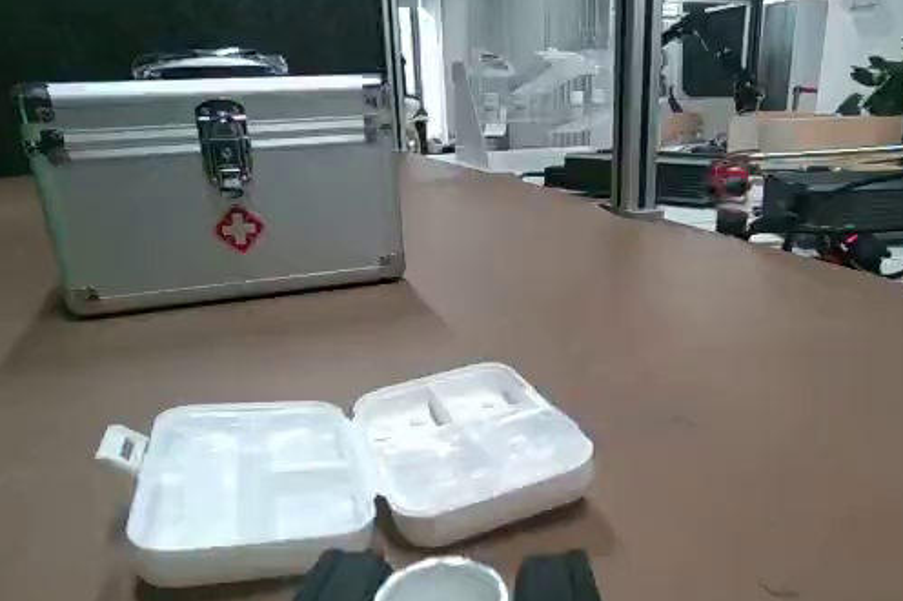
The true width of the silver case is 24 cm.
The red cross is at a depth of 51 cm.
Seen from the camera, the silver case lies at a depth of 48 cm.
